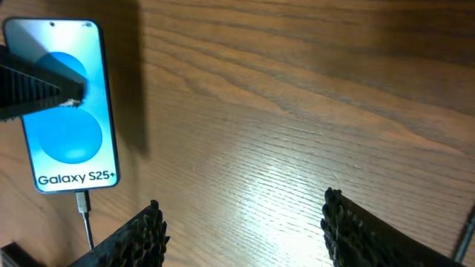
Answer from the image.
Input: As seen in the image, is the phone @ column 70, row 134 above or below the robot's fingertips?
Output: above
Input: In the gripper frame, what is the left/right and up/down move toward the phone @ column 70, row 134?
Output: left by 6.0 in, then down by 0.9 in
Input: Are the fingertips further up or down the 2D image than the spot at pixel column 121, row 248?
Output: up
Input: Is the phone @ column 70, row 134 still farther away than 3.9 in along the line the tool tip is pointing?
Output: yes
